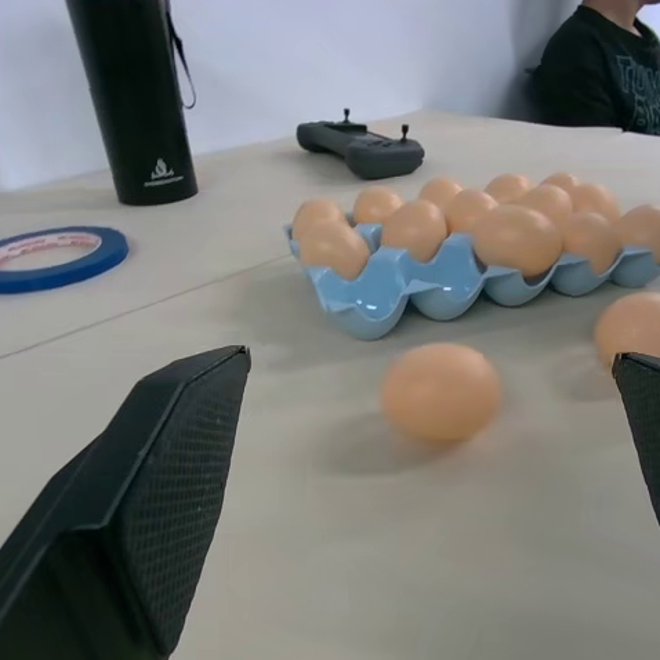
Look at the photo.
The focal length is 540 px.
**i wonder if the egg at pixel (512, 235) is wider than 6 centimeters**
no

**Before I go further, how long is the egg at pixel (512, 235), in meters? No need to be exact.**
around 0.05 meters

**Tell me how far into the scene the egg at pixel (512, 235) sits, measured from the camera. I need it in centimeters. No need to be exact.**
around 30 centimeters

